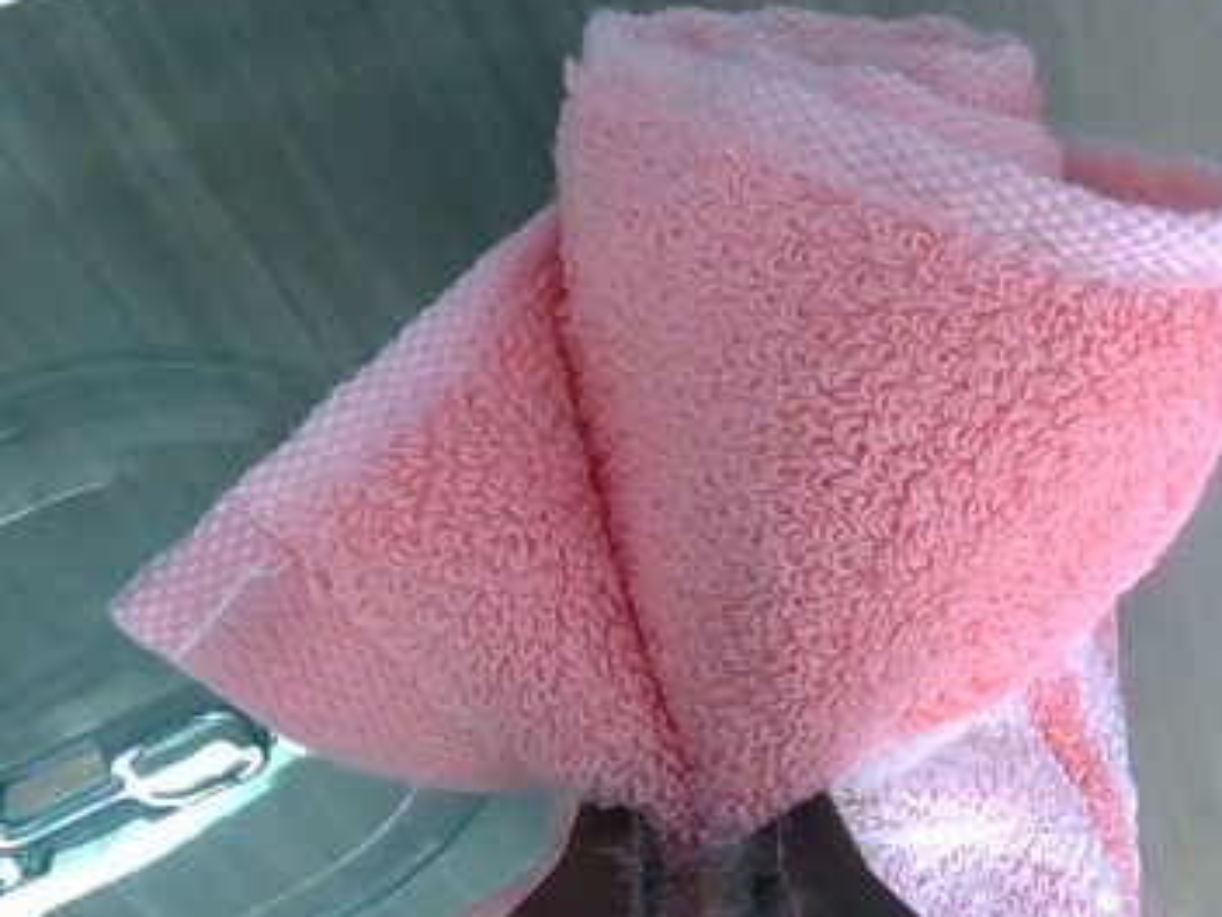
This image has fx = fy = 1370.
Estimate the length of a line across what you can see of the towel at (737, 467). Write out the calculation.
Physical span: about 7.6 cm
Edges: (624, 804), (888, 21)
Span in pixels = sqrt((888 - 624)^2 + (804 - 21)^2) = 826 px
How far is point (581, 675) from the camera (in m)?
0.113
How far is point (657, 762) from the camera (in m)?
0.117
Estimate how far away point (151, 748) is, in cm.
18.9
